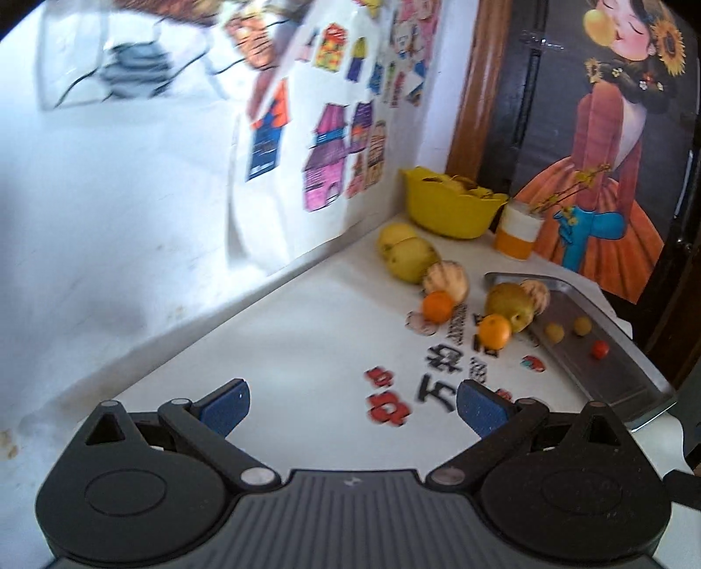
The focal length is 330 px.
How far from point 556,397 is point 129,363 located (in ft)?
1.093

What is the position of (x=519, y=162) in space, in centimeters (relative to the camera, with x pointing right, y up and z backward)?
(45.6, 38.8, -74.3)

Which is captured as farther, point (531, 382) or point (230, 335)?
point (531, 382)

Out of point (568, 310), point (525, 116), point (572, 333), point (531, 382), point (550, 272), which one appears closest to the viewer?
point (531, 382)

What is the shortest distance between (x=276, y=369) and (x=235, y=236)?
9.9 cm

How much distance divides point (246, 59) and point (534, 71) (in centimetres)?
86.0

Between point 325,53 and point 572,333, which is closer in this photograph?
point 325,53

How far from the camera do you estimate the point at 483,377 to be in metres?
0.254

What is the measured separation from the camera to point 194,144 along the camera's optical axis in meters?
0.152

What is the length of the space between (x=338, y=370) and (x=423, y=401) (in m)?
0.065

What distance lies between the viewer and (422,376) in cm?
24.3

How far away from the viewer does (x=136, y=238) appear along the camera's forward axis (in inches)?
5.57

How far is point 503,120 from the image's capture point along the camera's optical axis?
705 mm

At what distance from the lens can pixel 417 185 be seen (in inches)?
20.28

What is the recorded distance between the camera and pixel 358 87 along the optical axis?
0.912ft

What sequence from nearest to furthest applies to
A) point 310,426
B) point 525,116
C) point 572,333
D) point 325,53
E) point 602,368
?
point 310,426 < point 325,53 < point 602,368 < point 572,333 < point 525,116

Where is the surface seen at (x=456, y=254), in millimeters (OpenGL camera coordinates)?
(166, 80, -497)

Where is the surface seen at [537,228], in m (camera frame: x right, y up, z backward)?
(0.335, 0.138, -0.508)

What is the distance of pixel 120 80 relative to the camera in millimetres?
90

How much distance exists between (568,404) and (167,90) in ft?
1.217

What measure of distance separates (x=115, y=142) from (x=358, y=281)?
271 mm

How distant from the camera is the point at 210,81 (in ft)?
0.454

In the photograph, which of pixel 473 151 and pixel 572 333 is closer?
pixel 572 333
